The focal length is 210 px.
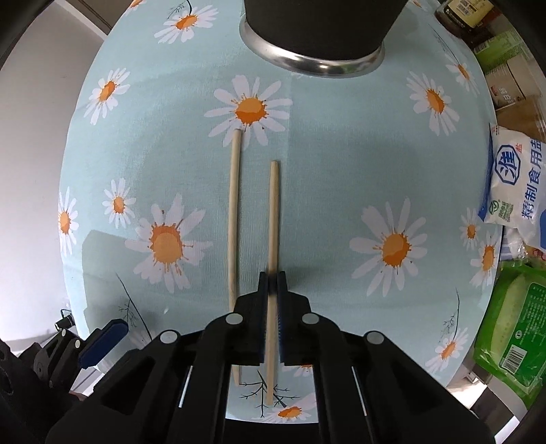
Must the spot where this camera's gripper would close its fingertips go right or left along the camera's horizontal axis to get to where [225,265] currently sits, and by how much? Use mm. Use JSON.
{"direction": "left", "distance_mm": 30}

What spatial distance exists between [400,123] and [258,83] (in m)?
0.10

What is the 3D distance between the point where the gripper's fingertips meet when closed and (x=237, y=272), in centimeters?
2.3

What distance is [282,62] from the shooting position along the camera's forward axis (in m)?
0.11

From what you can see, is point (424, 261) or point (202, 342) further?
point (424, 261)

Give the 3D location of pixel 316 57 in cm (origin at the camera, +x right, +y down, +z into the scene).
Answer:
(3.1, -11.4, 10.4)

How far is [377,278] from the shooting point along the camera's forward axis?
0.418 ft

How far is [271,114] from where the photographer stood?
12.0 cm

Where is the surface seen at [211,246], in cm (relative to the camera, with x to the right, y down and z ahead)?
(-3.8, 1.3, 12.9)

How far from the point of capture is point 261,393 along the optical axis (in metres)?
0.14

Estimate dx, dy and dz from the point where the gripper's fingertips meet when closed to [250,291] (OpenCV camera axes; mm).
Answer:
(-14, 5, 2)

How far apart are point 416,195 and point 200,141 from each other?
6.00 inches

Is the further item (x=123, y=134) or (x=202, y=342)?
(x=123, y=134)

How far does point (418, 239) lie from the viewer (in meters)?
0.12

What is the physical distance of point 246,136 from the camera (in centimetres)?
12.2

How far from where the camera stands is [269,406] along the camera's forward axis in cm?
14.1

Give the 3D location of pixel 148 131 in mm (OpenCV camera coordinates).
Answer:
(-89, -69, 123)

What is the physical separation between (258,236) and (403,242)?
0.10 meters

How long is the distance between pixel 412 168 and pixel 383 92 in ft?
0.20

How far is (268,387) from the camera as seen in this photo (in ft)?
0.45

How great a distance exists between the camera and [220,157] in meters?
0.12

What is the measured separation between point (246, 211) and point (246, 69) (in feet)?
0.33

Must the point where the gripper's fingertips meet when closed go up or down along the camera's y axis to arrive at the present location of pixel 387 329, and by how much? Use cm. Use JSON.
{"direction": "down", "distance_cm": 4.3}

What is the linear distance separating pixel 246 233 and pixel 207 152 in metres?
0.06
